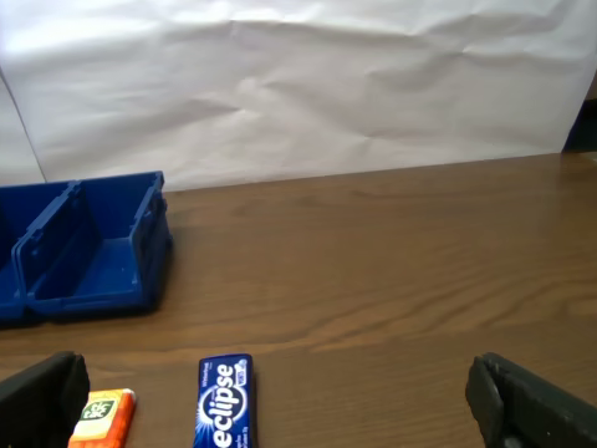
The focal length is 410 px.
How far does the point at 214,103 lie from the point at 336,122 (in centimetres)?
17.7

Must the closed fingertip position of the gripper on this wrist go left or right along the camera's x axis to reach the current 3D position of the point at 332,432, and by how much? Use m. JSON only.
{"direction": "right", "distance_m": 0.026}

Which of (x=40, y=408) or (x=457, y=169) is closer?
(x=40, y=408)

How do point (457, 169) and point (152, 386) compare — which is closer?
point (152, 386)

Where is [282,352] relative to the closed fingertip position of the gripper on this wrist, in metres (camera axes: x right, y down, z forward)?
(-0.009, 0.073, 0.229)

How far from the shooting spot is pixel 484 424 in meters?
0.094

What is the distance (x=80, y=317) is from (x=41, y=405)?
0.338 meters

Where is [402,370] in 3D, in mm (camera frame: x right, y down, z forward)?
(78, 110, 308)

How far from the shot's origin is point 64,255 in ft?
1.291

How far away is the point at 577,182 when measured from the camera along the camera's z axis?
1.935 feet

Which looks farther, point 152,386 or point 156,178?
point 156,178

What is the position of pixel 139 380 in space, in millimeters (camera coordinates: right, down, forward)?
(-122, 120, 307)

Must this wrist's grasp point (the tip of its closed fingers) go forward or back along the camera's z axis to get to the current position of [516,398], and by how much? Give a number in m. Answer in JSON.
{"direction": "back", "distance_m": 0.017}

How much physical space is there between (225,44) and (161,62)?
8.8cm

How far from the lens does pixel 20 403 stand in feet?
0.229

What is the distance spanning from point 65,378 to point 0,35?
1.890 ft

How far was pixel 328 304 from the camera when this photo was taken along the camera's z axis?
0.378 m

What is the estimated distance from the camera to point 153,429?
0.882ft

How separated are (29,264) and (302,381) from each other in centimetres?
25.2

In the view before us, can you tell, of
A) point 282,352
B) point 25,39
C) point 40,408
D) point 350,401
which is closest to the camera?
point 40,408

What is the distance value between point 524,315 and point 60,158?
1.966ft

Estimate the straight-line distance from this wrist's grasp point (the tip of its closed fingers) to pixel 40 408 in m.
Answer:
0.052

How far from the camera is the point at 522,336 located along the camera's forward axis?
0.334m

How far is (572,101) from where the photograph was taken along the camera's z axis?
63.6cm

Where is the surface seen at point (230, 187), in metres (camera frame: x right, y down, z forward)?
(-0.105, -0.057, 0.626)

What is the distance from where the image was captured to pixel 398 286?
398 millimetres

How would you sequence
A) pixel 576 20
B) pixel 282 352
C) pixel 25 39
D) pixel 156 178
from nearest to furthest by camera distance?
1. pixel 282 352
2. pixel 156 178
3. pixel 25 39
4. pixel 576 20
